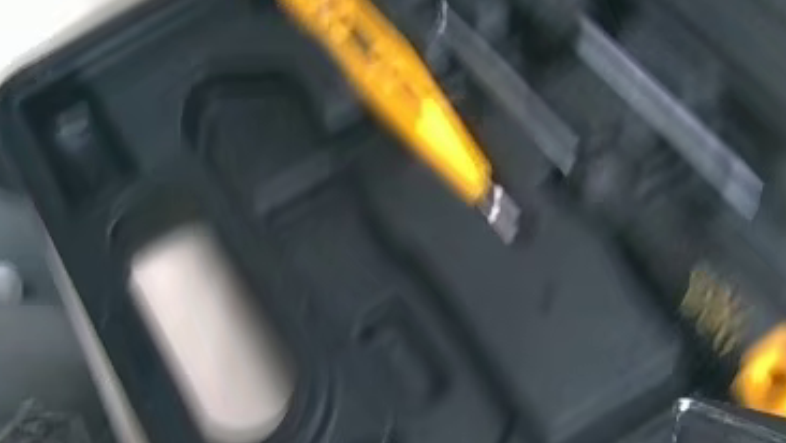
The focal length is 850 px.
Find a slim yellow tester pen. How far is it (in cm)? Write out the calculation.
Pixel: (383, 63)
Edge pixels: (376, 117), (428, 72)
Size in the image = sqrt((428 - 376)^2 + (117 - 72)^2) = 69 px
Real size ≈ 2.0 cm
Depth = focal length * real size / size in the image = 850 * 2.0 / 69 = 24.6 cm
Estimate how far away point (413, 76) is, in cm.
24.6
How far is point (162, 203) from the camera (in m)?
0.250
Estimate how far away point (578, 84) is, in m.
0.240
